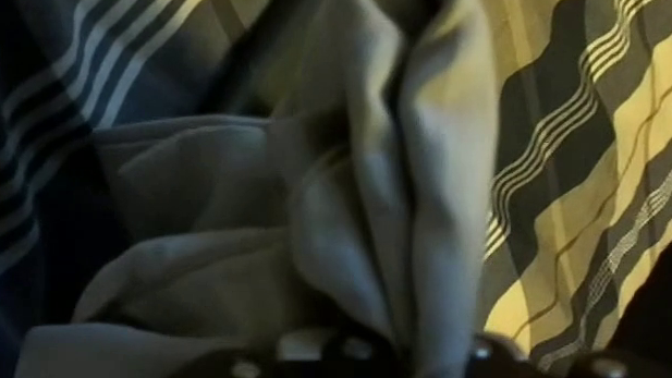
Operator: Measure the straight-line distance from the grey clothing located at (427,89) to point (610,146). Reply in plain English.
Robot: It's about 0.581 m.
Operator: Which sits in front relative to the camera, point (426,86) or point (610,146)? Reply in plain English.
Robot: Point (426,86) sits closer.
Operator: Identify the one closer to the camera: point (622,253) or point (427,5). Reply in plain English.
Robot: Point (427,5) is the nearer one.
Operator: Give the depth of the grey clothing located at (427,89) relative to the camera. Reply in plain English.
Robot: That's 0.122 m.
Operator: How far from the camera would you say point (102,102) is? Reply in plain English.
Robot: Depth: 0.281 m.
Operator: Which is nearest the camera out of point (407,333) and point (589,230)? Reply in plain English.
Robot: Point (407,333) is nearer.
